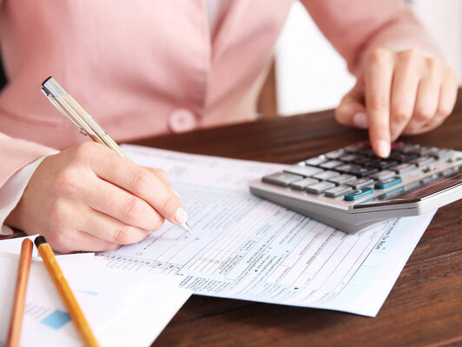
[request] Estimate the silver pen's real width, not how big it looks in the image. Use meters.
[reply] Something like 0.011 meters.
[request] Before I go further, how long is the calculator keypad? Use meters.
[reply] Somewhere around 0.130 meters.
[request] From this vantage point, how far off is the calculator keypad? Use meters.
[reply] 0.534 meters, roughly.
